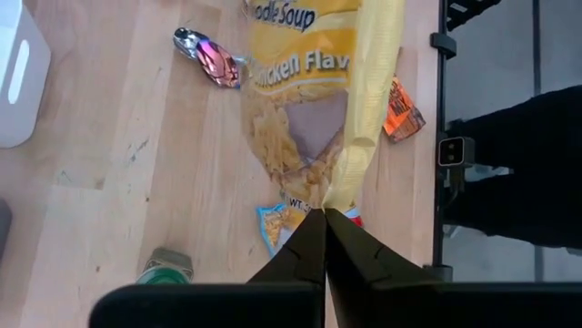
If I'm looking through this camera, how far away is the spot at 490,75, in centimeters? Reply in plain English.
The distance from the camera to the spot at 490,75 is 182.0 centimeters.
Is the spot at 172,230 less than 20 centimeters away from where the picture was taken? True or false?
false
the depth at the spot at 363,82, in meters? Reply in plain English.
Seen from the camera, the spot at 363,82 lies at a depth of 0.096 meters.
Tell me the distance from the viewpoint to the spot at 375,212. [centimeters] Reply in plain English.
The estimated depth of the spot at 375,212 from the camera is 43.6 centimeters.
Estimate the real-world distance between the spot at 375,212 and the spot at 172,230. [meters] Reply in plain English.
The spot at 375,212 and the spot at 172,230 are 0.278 meters apart.
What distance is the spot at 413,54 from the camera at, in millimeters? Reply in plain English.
Along the camera's viewing axis, the spot at 413,54 is 498 millimeters out.
